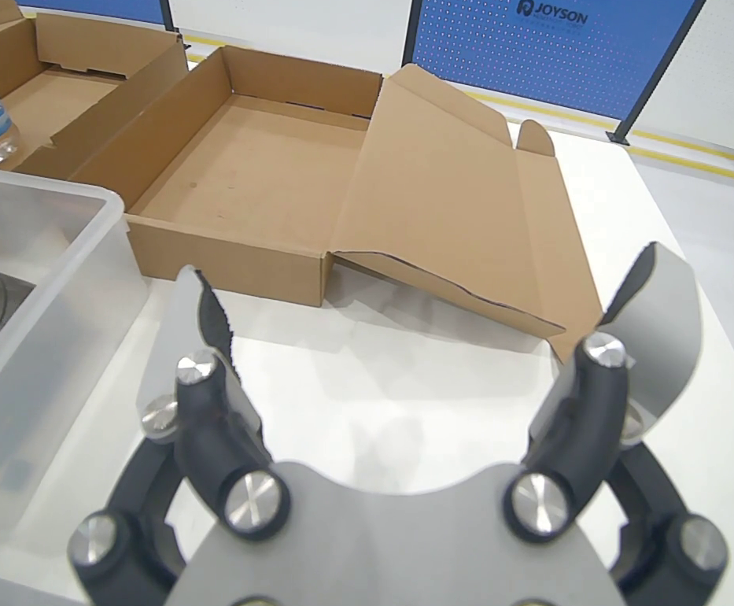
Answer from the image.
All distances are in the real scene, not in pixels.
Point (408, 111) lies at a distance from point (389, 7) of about 206.3 cm.
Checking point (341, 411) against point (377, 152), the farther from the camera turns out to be point (377, 152).
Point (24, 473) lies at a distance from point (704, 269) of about 214.8 cm.
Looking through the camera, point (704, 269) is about 151.1 cm away.
